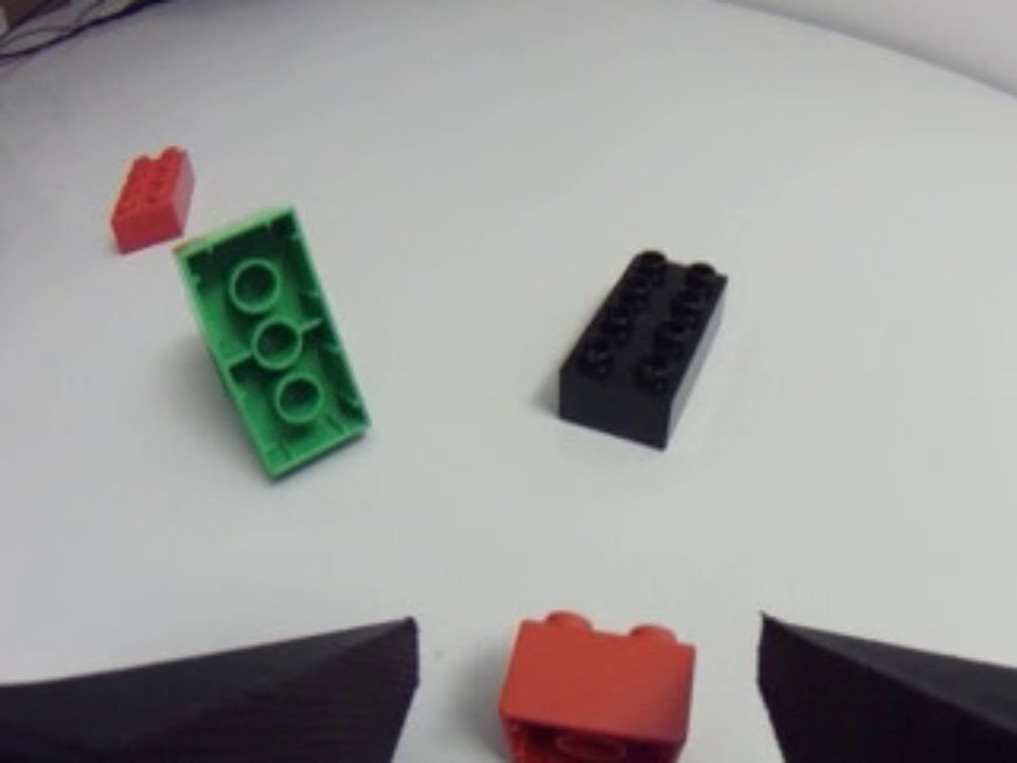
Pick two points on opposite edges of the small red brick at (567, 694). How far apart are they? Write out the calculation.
Physical size ≈ 3.1 cm
Endpoints: (504, 684), (686, 714)
Size in the image = √((686 - 504)² + (714 - 684)²) = 184 px
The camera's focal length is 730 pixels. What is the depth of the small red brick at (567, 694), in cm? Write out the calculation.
Distance = focal length × physical size / size in the image = 730 × 3.1 / 184 = 12.3 cm
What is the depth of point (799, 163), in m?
0.328
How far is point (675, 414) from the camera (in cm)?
19.2
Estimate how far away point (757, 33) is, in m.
0.503
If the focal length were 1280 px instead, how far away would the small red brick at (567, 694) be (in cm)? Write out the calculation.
Distance = focal length × physical size / size in the image = 1280 × 3.1 / 184 = 21.6 cm
